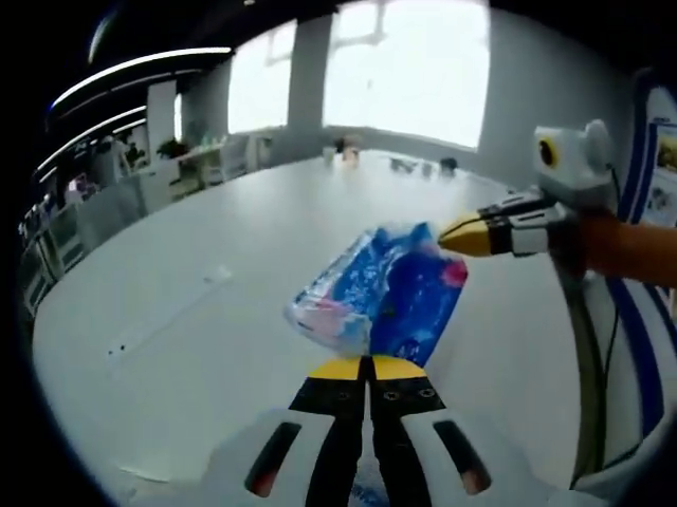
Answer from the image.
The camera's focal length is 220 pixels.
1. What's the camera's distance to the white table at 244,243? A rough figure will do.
41 centimeters from the camera.
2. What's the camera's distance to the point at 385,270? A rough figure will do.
17 centimeters from the camera.
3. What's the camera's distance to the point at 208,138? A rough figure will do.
235 centimeters from the camera.
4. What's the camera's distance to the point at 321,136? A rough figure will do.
237 centimeters from the camera.
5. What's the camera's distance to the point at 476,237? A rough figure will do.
17 centimeters from the camera.
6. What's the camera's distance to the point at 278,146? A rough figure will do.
251 centimeters from the camera.
